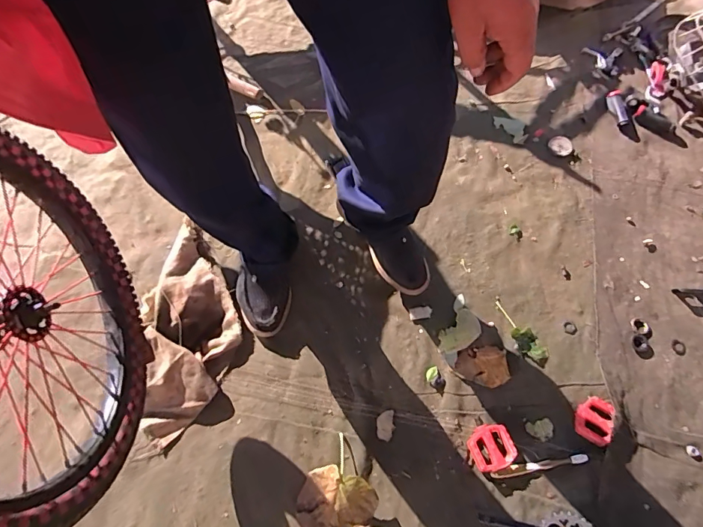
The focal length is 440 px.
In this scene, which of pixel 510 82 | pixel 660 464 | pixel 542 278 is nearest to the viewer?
pixel 510 82

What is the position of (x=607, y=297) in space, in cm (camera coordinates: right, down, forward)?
(54.5, 7.2, 88.4)

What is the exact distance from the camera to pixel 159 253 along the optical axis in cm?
100.1

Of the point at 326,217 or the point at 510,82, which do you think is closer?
the point at 510,82

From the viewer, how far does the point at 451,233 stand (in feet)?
3.199

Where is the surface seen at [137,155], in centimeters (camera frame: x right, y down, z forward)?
(-24.8, -12.6, 53.4)

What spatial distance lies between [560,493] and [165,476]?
0.707 meters

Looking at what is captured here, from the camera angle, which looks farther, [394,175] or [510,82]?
[394,175]

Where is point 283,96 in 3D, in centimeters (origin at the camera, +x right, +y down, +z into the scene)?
(-17.3, -43.3, 115.5)

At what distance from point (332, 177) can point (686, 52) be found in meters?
1.057

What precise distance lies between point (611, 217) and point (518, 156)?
0.262 metres

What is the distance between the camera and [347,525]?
758 mm

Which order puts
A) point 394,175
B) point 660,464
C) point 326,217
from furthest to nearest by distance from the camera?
point 326,217 > point 660,464 > point 394,175

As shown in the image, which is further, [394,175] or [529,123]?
[529,123]

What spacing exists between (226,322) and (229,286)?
0.250ft

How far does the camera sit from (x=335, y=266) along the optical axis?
0.965 m

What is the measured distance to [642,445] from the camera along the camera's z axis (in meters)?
0.757

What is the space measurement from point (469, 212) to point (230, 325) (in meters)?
0.576

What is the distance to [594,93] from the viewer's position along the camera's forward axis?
1.115 m

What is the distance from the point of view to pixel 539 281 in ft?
3.010

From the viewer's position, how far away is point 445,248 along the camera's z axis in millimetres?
969

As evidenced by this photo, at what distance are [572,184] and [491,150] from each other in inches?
8.28

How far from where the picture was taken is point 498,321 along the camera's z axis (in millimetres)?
883
